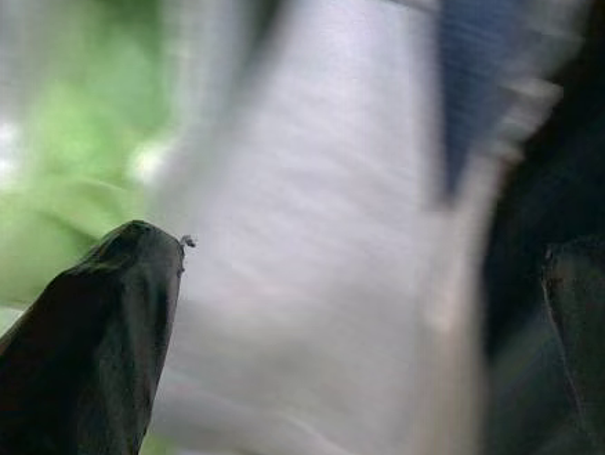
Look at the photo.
Question: What is the distance between the camera and the spot at (293, 432)? In centimetres, please. Answer in a sentence.
Answer: Relative to the camera, the spot at (293, 432) sits at a depth of 17.2 centimetres.

Question: How far off is the spot at (550, 304) from whoever took this picture? In centimetres, please. Answer in a sentence.
Answer: In this image, the depth of the spot at (550, 304) is roughly 10.1 centimetres.

Question: How far back from the lens is the spot at (60, 317)? In centimetres, please. Answer in a sentence.
Answer: Relative to the camera, the spot at (60, 317) sits at a depth of 6.9 centimetres.

Question: So how far is the spot at (591, 242) from the spot at (293, 432)? In centimetres, please. Answer in a sentence.
Answer: The actual distance between the spot at (591, 242) and the spot at (293, 432) is close to 11.2 centimetres.

Question: How far does the camera sit from the spot at (591, 242)? In centimetres, please. Answer in a sentence.
Answer: The z-distance from the camera to the spot at (591, 242) is 9.3 centimetres.

Question: In the actual world, the spot at (192, 15) is how far from the spot at (550, 304)? In centimetres, please. Answer in a sentence.
Answer: The spot at (192, 15) and the spot at (550, 304) sit about 16.3 centimetres from each other.

Question: What depth does the camera see the spot at (192, 15) at? In centimetres, please. Answer in a sentence.
Answer: The spot at (192, 15) sits 20.5 centimetres from the camera.

Question: Depth estimate for the spot at (594, 303), please. In centimetres, please. Answer in a sentence.
Answer: The spot at (594, 303) sits 8.6 centimetres from the camera.

